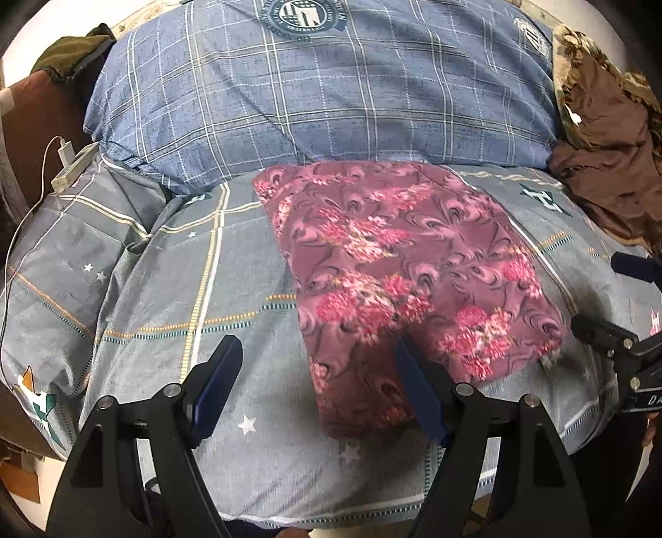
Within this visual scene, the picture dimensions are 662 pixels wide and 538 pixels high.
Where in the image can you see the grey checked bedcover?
(174, 290)

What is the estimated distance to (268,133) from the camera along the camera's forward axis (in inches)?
17.32

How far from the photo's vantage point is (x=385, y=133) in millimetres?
437

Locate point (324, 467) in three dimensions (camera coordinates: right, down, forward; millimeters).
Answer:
(1, 126, 130)

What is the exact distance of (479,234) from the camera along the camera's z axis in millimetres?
192

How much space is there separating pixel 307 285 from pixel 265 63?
0.46 metres

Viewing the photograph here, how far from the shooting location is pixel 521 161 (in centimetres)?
42.3

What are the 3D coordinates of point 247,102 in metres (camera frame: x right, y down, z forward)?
(-0.148, -0.337, 0.405)

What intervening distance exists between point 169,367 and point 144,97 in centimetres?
54.9

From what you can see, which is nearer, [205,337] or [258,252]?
[205,337]

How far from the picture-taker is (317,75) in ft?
1.25

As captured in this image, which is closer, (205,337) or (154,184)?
(205,337)

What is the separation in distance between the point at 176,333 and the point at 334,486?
0.667ft

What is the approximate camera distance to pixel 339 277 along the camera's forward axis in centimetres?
18.0

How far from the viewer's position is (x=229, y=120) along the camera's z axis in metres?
0.42

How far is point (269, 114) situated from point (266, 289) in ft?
1.22

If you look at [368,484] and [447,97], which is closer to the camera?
[368,484]

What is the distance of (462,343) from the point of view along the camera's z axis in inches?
5.64
